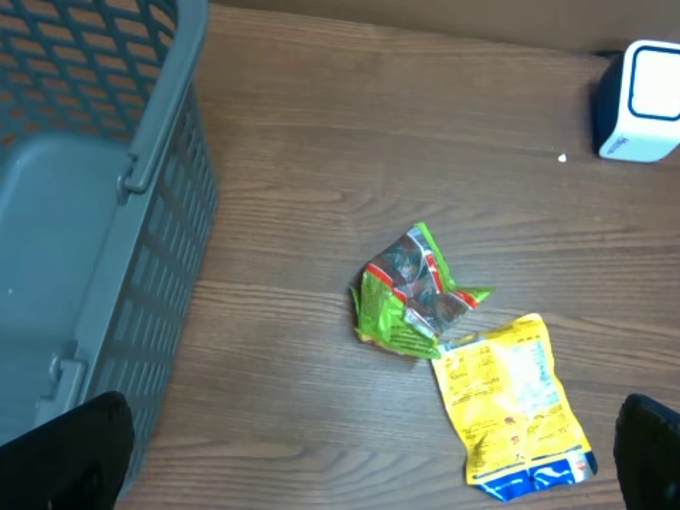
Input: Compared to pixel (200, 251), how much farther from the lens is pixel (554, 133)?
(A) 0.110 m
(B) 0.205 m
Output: (A)
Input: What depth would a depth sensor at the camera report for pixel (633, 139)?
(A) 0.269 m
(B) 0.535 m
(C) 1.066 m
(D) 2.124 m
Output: (B)
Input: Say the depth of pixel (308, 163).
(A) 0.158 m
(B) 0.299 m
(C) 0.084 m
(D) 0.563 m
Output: (D)
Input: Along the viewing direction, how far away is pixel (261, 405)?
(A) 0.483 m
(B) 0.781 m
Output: (A)
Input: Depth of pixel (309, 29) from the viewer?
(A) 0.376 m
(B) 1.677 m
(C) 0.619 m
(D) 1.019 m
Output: (C)
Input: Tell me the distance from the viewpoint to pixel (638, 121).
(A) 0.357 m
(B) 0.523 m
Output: (B)
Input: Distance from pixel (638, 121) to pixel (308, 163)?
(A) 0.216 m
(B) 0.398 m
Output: (B)
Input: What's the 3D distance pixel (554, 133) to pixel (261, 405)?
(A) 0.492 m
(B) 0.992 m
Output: (A)
